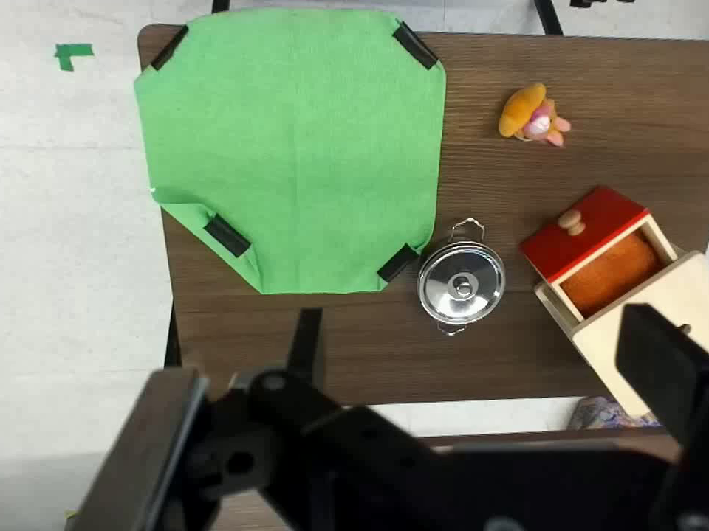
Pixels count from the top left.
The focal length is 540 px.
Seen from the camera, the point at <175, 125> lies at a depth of 55 cm.
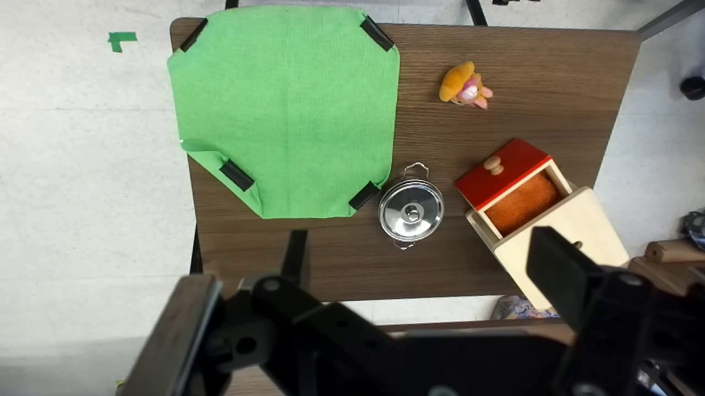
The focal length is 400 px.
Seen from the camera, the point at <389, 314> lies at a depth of 168 cm.
